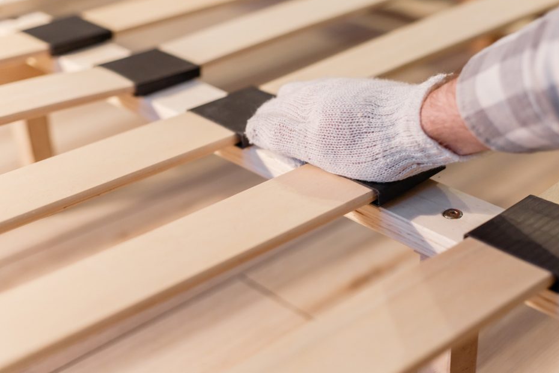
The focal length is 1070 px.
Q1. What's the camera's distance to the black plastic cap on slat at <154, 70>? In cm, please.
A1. Roughly 100.4 cm.

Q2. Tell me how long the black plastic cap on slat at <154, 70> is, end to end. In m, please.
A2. It's about 0.094 m long.

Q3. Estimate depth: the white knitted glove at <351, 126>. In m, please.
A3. 0.813 m or so.

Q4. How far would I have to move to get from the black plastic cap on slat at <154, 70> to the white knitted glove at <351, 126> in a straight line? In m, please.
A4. Roughly 0.267 m.

